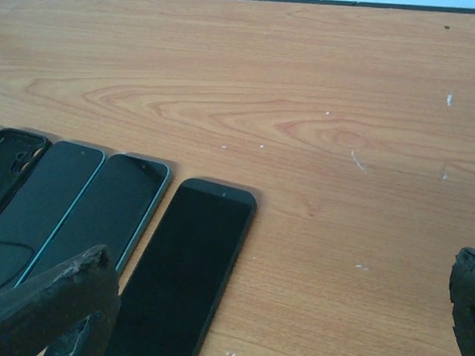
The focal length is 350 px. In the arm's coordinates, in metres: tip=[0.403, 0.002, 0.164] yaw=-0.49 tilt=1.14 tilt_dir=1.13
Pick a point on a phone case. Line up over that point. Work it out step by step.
Phone case: pixel (20, 148)
Spot straight below the gripper: (311, 341)
Error right in the picture: about -0.292 m
Error up in the picture: about 0.180 m
Picture right, in the arm's axes = (cos(yaw), sin(yaw)) = (cos(-0.49), sin(-0.49)) = (0.882, -0.471)
Picture up, in the arm's axes = (-sin(yaw), cos(yaw)) = (0.471, 0.882)
Move = error right * picture right + error up * picture up = -0.292 * (0.882, -0.471) + 0.180 * (0.471, 0.882) = (-0.173, 0.296) m
Target = tip + move = (0.403, 0.002) + (-0.173, 0.296) = (0.230, 0.298) m
Length of the move = sqrt((-0.173)^2 + 0.296^2) = 0.343 m
Lined up to begin with (within 0.02 m)? 0.343 >= 0.02, so no
